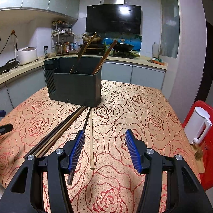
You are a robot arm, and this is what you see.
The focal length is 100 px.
- Give the depth of the dark brown chopstick at (85, 123) relative to the camera. Give it in mm. Leave out the unit.
= 271
- What is the distance between the camera and the pale bamboo chopstick at (91, 139)? Give it in mm. Leave out the unit.
= 227
- Between the spot at pixel (35, 66) and the spot at pixel (119, 123), which is nearer the lens?
= spot at pixel (119, 123)
- Need the farther of the spot at pixel (135, 134) and the spot at pixel (96, 164) from the camera.
= spot at pixel (135, 134)
